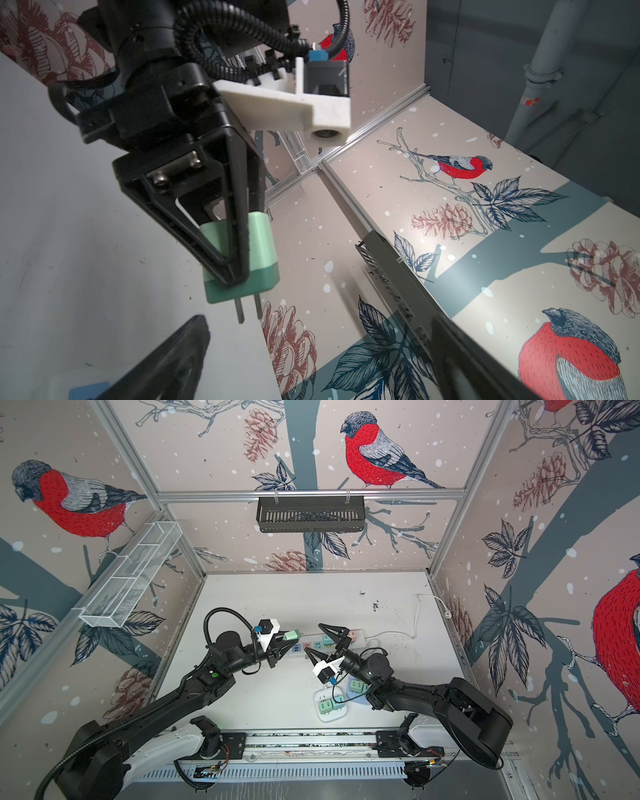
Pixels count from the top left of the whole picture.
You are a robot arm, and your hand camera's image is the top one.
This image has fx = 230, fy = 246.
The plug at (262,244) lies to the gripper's left.
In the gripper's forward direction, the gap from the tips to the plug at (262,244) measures 2 inches.
